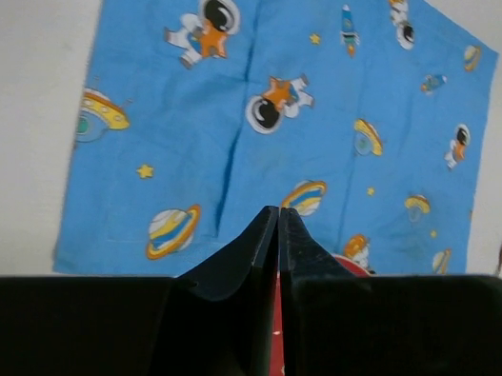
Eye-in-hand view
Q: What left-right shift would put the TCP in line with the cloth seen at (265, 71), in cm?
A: 1.9cm left
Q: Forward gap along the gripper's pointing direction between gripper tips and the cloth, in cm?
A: 21.3cm
